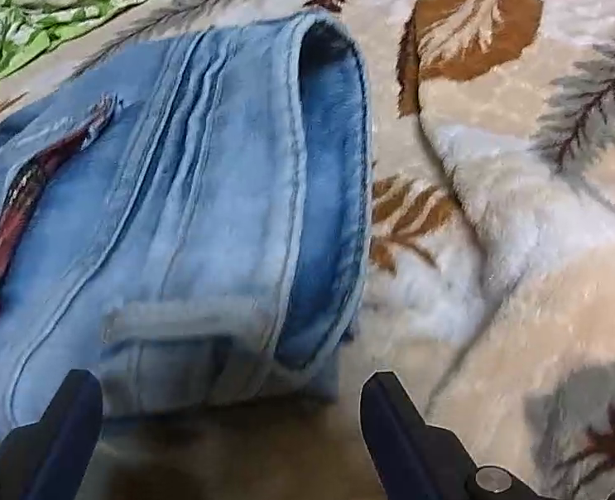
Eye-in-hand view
Guess how far the spot at pixel (183,92) is from the lens.
A. 0.195 m
B. 0.297 m
Answer:
A
which one closer to camera, the spot at pixel (291,233) or the spot at pixel (443,152)?
A. the spot at pixel (443,152)
B. the spot at pixel (291,233)
Answer:
B
How much distance lies between the spot at pixel (536,237) and the spot at pixel (291,233), point to point?
A. 0.156 m
B. 0.090 m
Answer:
B
Say the depth of the spot at pixel (81,55).
A. 1.124 m
B. 0.671 m
C. 0.401 m
D. 0.239 m
Answer:
C
Give me the depth of the spot at pixel (536,237).
A. 0.170 m
B. 0.243 m
C. 0.346 m
Answer:
A
Straight-line distance, the spot at pixel (443,152) to the spot at pixel (401,84)?
A. 0.072 m
B. 0.315 m
C. 0.151 m
D. 0.034 m
Answer:
A
Would you say the spot at pixel (401,84) or the spot at pixel (37,413) is farther from the camera?
A. the spot at pixel (401,84)
B. the spot at pixel (37,413)
Answer:
A
